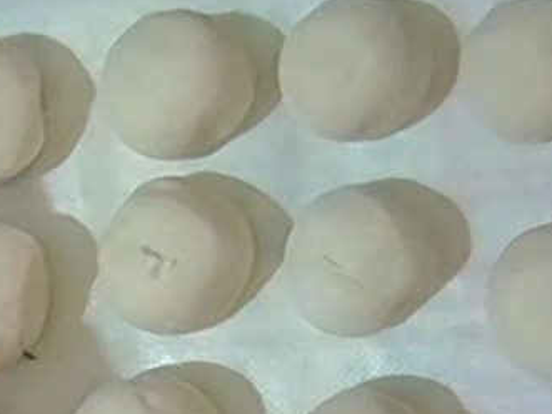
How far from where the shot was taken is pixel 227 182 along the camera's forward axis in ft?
1.287

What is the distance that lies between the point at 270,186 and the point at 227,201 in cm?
1.9

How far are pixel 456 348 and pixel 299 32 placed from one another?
0.436 feet

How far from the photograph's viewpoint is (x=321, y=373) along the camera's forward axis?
376 millimetres

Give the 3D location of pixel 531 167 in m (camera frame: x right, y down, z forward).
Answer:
(0.101, -0.015, 0.383)

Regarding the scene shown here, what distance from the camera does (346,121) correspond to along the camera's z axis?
0.368 m

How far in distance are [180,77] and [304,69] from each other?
4.6 cm

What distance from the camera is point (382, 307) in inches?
13.62

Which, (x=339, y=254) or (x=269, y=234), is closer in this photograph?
(x=339, y=254)

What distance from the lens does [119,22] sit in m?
0.412

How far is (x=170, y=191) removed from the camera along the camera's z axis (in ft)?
1.177

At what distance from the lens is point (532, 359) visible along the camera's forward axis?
1.126 ft

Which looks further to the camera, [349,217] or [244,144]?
[244,144]

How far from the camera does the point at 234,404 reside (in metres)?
0.373

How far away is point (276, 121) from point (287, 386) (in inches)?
4.15

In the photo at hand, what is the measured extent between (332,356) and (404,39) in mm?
124

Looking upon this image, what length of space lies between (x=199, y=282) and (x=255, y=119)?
8.1 centimetres

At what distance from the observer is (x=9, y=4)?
0.413 meters

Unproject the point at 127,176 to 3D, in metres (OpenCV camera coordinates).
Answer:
(-0.059, -0.012, 0.395)

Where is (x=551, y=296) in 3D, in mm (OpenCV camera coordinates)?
(95, 31, 334)
